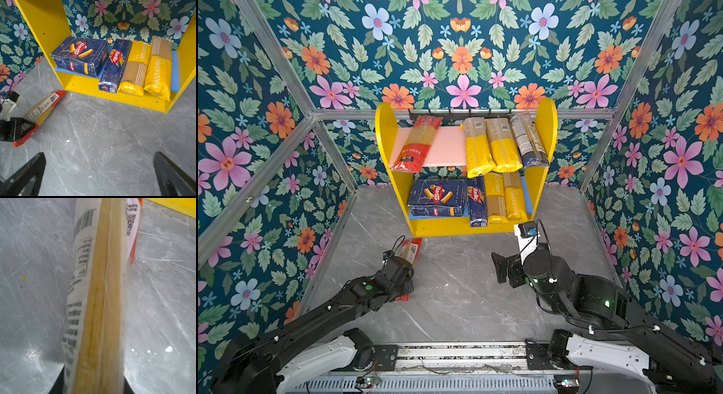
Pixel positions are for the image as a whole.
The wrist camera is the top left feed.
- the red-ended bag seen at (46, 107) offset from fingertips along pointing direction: 33.8 cm.
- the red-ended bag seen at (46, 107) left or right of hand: Left.
